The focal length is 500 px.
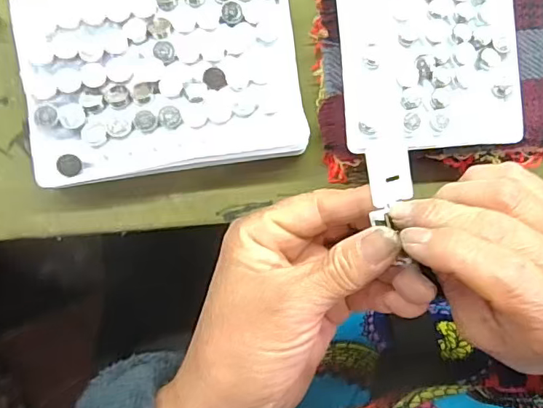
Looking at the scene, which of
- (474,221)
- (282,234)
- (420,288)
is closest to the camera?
(474,221)

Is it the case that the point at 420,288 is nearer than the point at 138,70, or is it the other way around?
the point at 420,288

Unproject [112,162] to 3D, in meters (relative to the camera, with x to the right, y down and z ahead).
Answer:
(-0.074, -0.022, 0.267)

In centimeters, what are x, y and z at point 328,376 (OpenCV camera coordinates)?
(4.2, 11.7, 35.5)

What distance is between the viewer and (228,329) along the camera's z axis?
0.225 meters

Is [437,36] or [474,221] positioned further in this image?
[437,36]

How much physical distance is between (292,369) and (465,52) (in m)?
0.177

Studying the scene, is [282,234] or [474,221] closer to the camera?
[474,221]

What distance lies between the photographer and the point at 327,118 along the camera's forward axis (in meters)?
0.265

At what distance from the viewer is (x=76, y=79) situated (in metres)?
0.263

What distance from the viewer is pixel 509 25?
0.800 ft

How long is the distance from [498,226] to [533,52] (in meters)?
0.136

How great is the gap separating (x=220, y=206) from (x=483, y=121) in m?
0.148

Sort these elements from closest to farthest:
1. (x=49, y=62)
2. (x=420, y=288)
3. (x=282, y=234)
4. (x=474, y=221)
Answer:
(x=474, y=221) → (x=420, y=288) → (x=282, y=234) → (x=49, y=62)

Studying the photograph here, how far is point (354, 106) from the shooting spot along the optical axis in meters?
0.249

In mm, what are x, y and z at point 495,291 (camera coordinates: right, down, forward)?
(79, 31, 168)

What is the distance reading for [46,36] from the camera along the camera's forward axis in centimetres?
26.5

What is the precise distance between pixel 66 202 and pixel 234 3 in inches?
5.24

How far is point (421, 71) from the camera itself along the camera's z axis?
246 millimetres

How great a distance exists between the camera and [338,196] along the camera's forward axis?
0.231m

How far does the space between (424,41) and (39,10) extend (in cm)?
18.8

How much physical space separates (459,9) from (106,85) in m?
0.182

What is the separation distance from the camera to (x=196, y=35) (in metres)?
0.262
